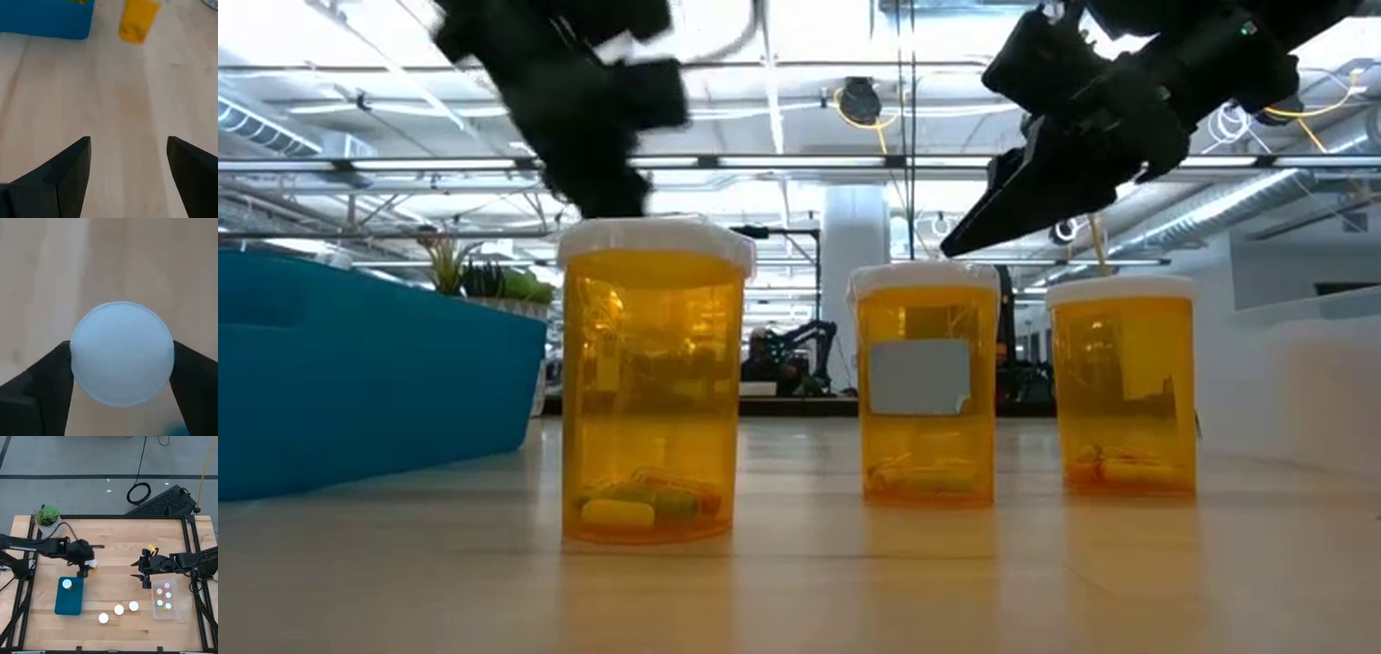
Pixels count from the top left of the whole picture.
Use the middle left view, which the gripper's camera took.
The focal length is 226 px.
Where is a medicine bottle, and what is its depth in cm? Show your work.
Pixel: (120, 352)
Opposite edges: (122, 301), (122, 406)
Span in the image = 406 − 301 = 105 px
Real span ≈ 4.5 cm
Depth = focal length × real span / span in the image = 226 × 4.5 / 105 = 9.7 cm
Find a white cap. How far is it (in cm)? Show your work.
Pixel: (85, 368)
Opposite edges: (122, 301), (122, 406)
Span in the image = 406 − 301 = 105 px
Real span ≈ 4.5 cm
Depth = focal length × real span / span in the image = 226 × 4.5 / 105 = 9.7 cm
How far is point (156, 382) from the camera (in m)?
0.09
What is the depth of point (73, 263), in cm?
23.6
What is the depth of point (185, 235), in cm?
24.9
